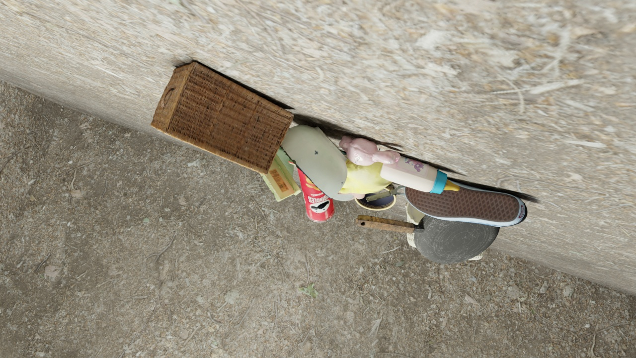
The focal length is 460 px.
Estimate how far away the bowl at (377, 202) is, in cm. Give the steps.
Opposite edges: (356, 202), (394, 187)
Real size across the view ≈ 11.3 cm
Size in the image = √((394 − 356)² + (202 − 187)²) = 41 px
Distance from the camera = focal length × real size ÷ size in the image = 460 × 11.3 ÷ 41 = 126.8 cm
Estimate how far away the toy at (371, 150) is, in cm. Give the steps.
Opposite edges: (340, 140), (395, 162)
Real size across the view ≈ 10.5 cm
Size in the image = √((395 − 340)² + (162 − 140)²) = 59 px
Distance from the camera = focal length × real size ÷ size in the image = 460 × 10.5 ÷ 59 = 81.9 cm
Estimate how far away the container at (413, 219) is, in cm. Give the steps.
Opposite edges: (404, 205), (483, 256)
Real size across the view ≈ 26.3 cm
Size in the image = √((483 − 404)² + (256 − 205)²) = 94 px
Distance from the camera = focal length × real size ÷ size in the image = 460 × 26.3 ÷ 94 = 128.7 cm
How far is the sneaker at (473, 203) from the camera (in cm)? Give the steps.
Opposite edges: (405, 196), (527, 211)
Real size across the view ≈ 24.8 cm
Size in the image = √((527 − 405)² + (211 − 196)²) = 123 px
Distance from the camera = focal length × real size ÷ size in the image = 460 × 24.8 ÷ 123 = 92.7 cm
